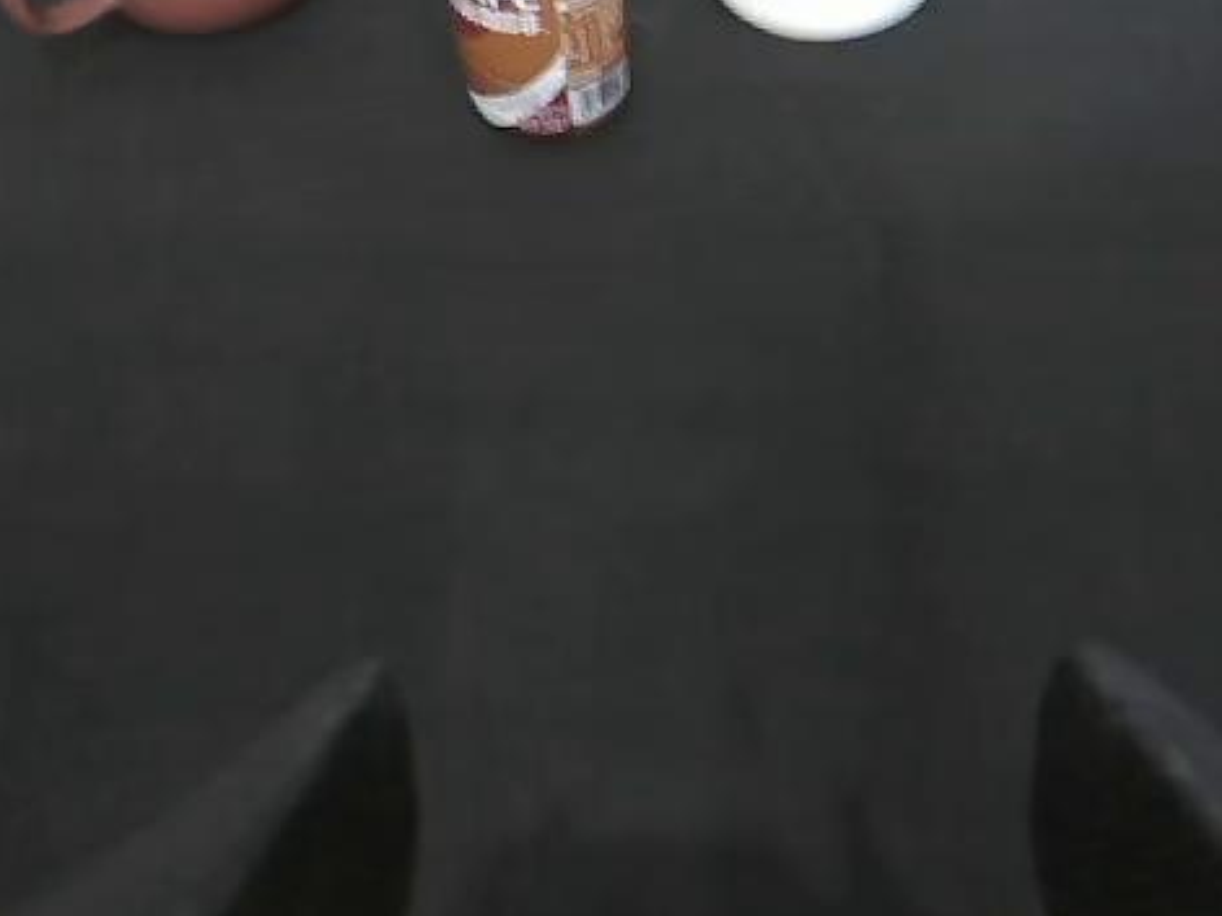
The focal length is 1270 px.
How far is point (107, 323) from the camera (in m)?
0.33
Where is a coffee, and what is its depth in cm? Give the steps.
Location: (533, 19)
Edges: (456, 26), (622, 12)
Span in the image = sqrt((622 - 456)**2 + (26 - 12)**2) = 167 px
Physical span ~ 4.4 cm
Depth = focal length * physical span / span in the image = 1270 * 4.4 / 167 = 33.5 cm
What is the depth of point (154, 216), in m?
0.35
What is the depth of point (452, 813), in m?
0.25
